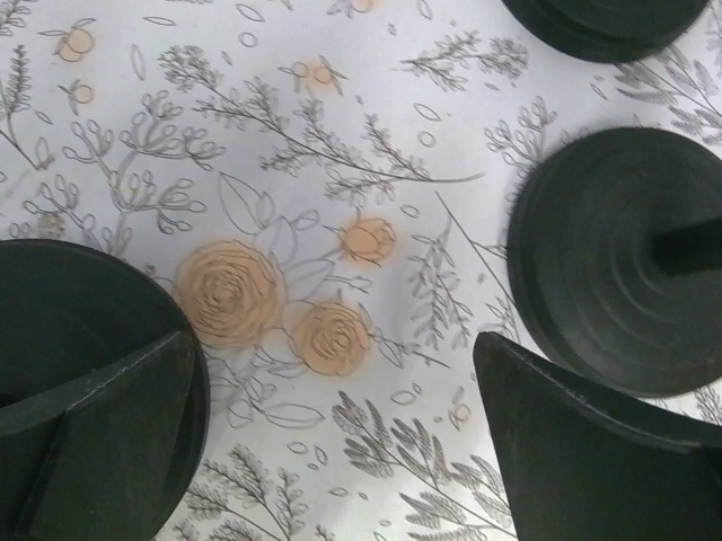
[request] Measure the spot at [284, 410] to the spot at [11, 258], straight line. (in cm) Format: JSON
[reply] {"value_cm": 10.3}
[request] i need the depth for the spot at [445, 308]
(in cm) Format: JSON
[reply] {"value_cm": 18.7}
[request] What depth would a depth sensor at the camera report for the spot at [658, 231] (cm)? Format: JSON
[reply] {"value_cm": 18.5}
